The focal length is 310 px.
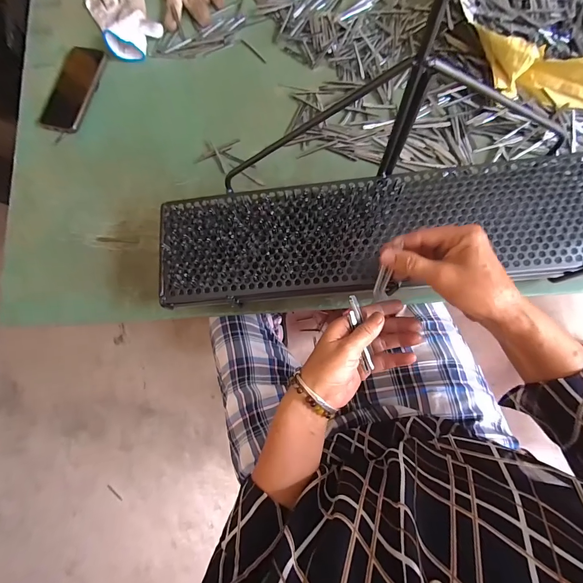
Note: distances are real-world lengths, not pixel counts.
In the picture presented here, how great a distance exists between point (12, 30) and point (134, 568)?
1.473 metres

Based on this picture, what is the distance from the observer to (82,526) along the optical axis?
3.503 ft

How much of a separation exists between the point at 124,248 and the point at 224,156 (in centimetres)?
22.2

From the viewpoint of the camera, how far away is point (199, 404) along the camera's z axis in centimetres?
106.6

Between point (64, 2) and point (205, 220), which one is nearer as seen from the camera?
point (205, 220)

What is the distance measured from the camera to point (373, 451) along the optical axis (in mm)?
378

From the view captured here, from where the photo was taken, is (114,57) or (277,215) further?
(114,57)

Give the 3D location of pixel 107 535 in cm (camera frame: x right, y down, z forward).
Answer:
(-62.5, 82.6, 106.1)

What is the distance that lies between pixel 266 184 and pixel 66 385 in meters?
1.128

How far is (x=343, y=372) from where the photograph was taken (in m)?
0.311

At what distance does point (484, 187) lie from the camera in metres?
0.390

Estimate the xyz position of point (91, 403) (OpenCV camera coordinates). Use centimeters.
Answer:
(-72.3, 40.3, 113.1)

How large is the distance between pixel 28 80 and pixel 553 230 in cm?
87.8

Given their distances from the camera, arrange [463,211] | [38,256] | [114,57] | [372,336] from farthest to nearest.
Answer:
1. [114,57]
2. [38,256]
3. [463,211]
4. [372,336]

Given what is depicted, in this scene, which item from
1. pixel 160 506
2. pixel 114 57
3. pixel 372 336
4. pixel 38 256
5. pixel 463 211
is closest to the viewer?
pixel 372 336

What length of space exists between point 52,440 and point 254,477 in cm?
125.4

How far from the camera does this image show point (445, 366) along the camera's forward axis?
0.455m

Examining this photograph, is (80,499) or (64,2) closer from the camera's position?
(64,2)

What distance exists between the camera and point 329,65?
523mm

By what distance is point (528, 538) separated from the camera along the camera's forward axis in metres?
0.214

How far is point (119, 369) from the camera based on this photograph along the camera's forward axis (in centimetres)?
112.7

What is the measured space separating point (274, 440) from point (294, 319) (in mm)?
778

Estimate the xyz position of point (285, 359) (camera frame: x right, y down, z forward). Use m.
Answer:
(-0.011, 0.117, 0.536)
